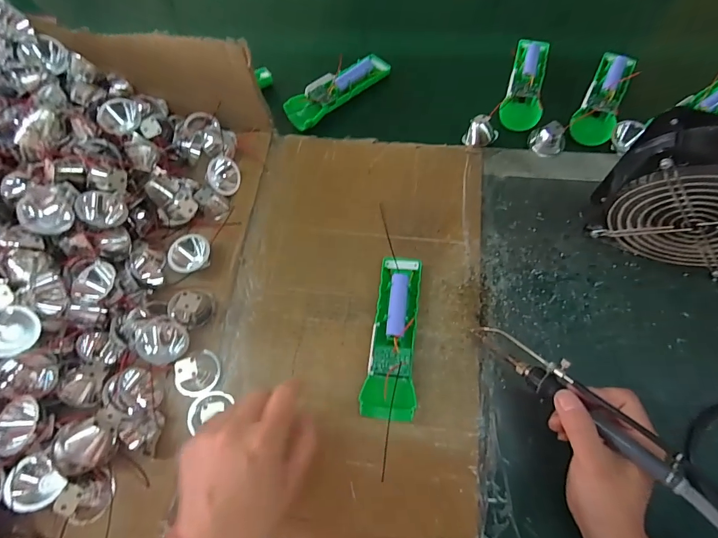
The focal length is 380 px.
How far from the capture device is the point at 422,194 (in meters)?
0.447

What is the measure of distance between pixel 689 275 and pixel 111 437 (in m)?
0.556

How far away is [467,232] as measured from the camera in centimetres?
42.7

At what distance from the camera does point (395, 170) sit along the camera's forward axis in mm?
464

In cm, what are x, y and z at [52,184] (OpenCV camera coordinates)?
(-28.8, -8.0, 36.6)

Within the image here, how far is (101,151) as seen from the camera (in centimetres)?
40.4

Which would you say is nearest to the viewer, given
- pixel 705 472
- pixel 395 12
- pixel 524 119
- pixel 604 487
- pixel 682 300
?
pixel 604 487

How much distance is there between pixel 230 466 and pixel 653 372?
38.0cm

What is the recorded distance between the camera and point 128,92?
1.489ft

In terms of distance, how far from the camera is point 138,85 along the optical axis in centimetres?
45.5

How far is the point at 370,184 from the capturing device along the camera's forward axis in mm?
464

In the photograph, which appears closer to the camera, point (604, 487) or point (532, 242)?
point (604, 487)

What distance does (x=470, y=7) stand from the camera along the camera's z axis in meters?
0.672

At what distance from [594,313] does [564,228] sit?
0.323 feet

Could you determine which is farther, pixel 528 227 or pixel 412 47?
pixel 412 47

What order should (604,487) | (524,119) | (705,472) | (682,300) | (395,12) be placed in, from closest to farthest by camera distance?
(604,487)
(705,472)
(682,300)
(524,119)
(395,12)

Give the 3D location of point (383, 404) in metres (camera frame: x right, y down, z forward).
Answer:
(0.022, 0.122, 0.346)

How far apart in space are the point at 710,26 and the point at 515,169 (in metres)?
0.477

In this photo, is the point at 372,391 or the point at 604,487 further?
the point at 372,391

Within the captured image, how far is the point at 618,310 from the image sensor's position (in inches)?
15.09

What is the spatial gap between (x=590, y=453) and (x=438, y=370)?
0.462ft

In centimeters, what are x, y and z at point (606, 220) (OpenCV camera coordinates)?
(24.9, -4.8, 37.9)
